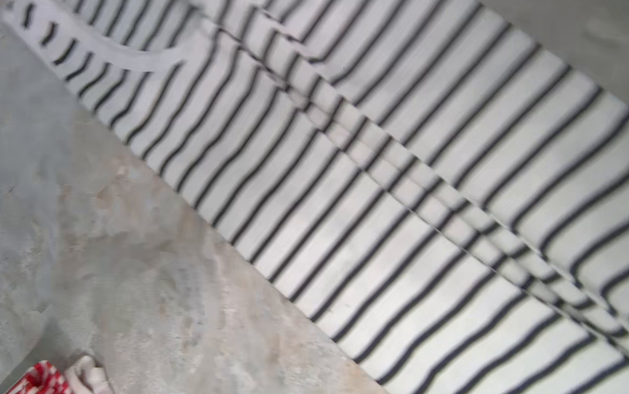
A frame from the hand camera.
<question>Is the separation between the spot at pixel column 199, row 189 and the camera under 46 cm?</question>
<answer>yep</answer>
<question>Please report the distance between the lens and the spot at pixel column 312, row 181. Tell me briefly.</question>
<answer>21.5 cm.</answer>
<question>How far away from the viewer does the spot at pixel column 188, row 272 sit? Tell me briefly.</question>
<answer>The depth is 22.0 cm.</answer>
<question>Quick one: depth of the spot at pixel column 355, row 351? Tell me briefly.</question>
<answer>The depth is 20.7 cm.</answer>
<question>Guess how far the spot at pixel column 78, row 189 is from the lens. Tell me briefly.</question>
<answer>About 23.2 cm.</answer>
